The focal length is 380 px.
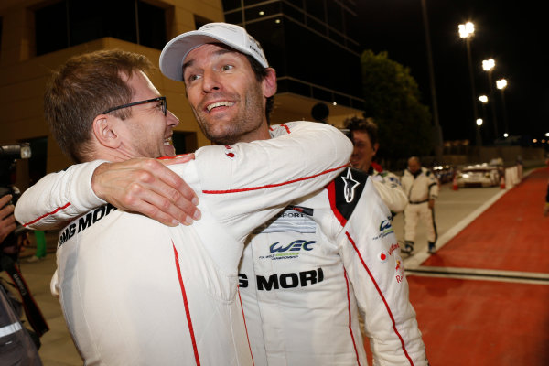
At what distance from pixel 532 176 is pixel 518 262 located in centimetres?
2461

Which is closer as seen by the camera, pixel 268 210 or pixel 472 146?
pixel 268 210

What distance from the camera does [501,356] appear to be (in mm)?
3852

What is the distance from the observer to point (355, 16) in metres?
23.9

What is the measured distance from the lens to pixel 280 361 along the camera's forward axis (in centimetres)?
171

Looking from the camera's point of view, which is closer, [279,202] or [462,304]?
[279,202]

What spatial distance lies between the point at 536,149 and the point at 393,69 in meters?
42.8

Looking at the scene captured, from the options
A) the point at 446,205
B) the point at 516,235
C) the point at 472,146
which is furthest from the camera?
the point at 472,146

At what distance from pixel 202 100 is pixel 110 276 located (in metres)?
1.03

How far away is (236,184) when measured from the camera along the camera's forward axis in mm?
1132

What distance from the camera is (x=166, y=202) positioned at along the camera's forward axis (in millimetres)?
1064

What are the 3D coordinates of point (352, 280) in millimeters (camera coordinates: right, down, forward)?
(362, 451, 1748)

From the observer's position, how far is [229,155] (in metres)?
1.17

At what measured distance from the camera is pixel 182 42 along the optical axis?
187 cm

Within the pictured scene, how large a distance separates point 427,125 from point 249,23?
77.2ft

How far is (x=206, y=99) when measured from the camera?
1855mm

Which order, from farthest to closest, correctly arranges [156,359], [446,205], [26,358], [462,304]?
[446,205] > [462,304] > [26,358] > [156,359]

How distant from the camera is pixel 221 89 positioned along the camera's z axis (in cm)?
185

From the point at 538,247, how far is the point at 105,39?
13067 millimetres

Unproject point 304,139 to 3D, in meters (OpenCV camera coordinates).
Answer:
(0.11, -0.16, 1.40)

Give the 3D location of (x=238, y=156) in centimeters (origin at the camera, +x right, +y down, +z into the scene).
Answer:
(-11, -8, 118)

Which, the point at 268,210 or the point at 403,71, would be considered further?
the point at 403,71

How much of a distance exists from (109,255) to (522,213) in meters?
13.5
